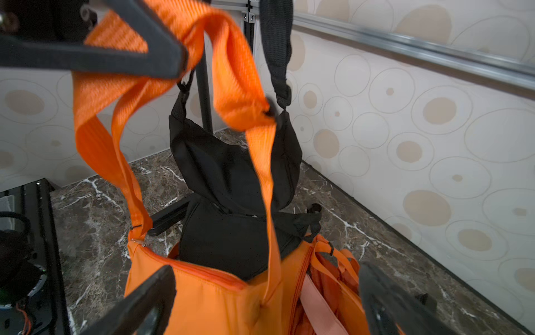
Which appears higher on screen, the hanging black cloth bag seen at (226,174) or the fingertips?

the hanging black cloth bag seen at (226,174)

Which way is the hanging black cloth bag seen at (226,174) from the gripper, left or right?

left

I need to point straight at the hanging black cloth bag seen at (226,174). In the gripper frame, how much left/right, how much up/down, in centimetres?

7.8 to the left, then 8.0 down

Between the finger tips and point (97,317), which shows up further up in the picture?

the finger tips

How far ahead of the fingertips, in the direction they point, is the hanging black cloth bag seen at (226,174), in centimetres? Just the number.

24.2

